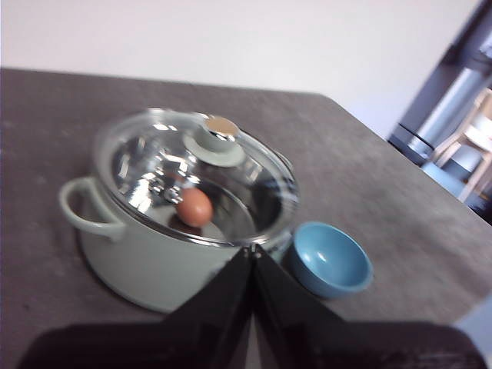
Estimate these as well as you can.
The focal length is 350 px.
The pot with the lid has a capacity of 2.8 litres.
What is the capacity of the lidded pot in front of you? 2.8 litres
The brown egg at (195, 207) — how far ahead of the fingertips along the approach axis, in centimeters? roughly 28.4 cm
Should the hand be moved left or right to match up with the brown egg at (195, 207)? left
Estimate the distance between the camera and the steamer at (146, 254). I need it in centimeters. roughly 32.6 cm
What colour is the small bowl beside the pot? Blue
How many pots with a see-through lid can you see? Just one
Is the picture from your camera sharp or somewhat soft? Somewhat soft and blurry
